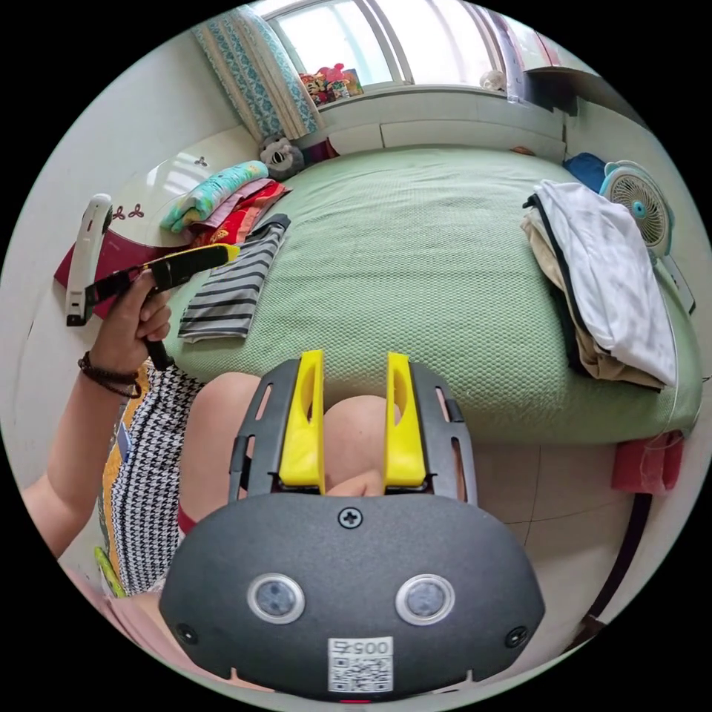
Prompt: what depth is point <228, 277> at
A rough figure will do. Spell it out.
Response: twenty-two inches

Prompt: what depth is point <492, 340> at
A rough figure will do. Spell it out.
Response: twelve inches

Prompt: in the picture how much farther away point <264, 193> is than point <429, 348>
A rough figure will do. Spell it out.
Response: twenty-two inches

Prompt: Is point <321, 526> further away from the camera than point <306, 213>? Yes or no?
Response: no

